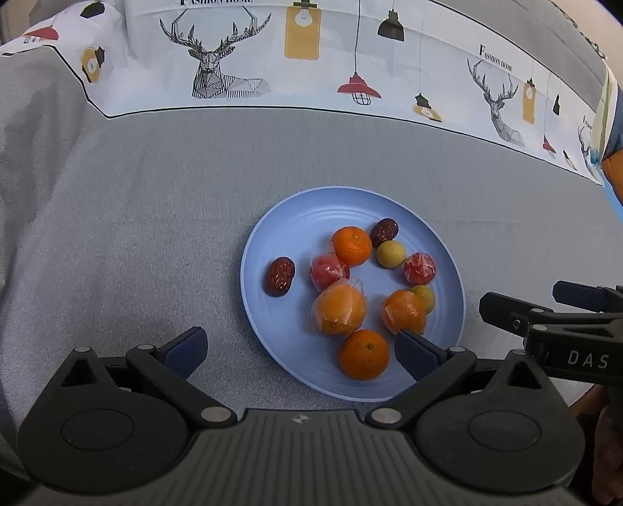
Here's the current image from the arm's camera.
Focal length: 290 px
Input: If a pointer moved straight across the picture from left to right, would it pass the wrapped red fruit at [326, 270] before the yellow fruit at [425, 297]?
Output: Yes.
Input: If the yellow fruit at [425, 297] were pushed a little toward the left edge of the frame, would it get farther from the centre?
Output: No.
